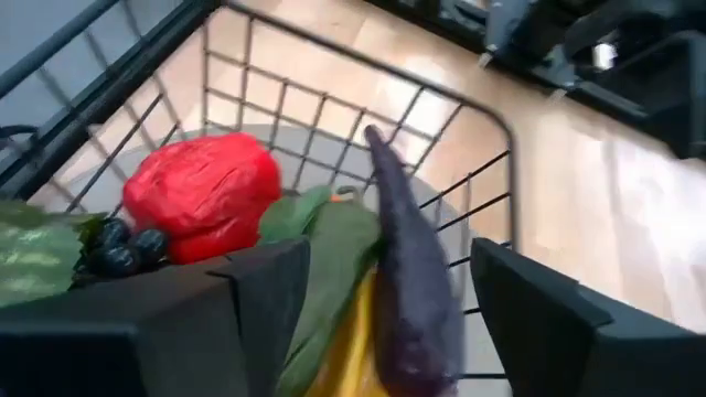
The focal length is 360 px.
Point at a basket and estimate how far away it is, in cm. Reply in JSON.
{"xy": [79, 142], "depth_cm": 26.2}
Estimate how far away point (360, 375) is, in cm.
16.0
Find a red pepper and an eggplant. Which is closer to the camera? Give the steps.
Red pepper: at (202, 188), depth ≈ 18.6 cm
Eggplant: at (417, 315), depth ≈ 14.8 cm
Compare the depths: 14.8 < 18.6
Closer: eggplant
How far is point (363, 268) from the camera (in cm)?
16.6
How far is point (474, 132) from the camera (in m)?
0.390
